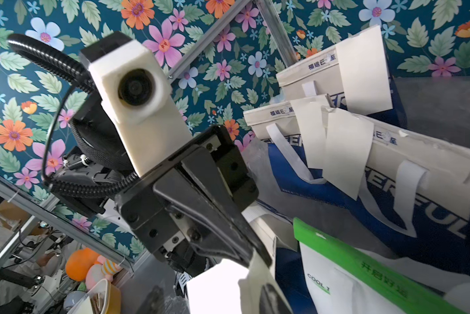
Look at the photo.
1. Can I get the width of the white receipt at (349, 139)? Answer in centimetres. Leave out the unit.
6.5
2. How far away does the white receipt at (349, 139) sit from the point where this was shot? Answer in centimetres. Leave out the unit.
32.8
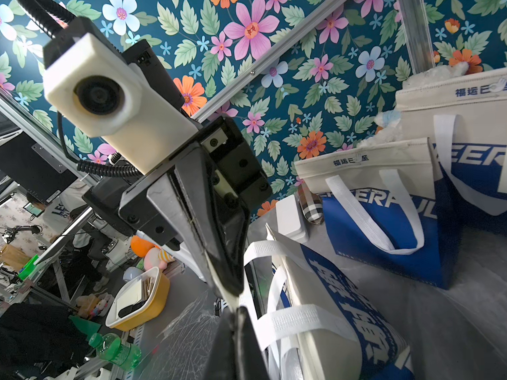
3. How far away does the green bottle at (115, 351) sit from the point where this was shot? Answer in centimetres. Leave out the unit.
65.3
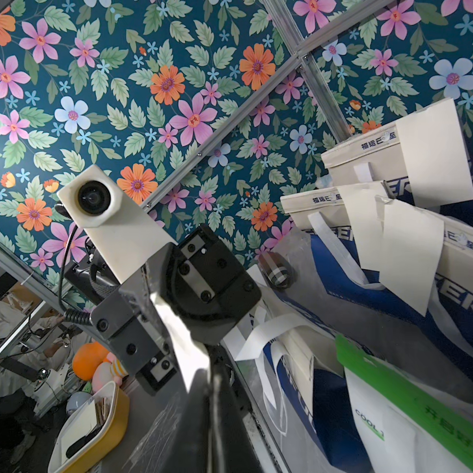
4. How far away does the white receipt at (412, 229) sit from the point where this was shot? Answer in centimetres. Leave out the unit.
30.5
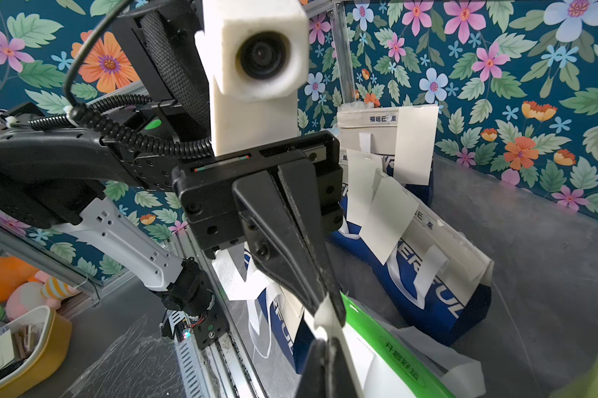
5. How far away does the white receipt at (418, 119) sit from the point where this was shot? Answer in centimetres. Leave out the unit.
45.3
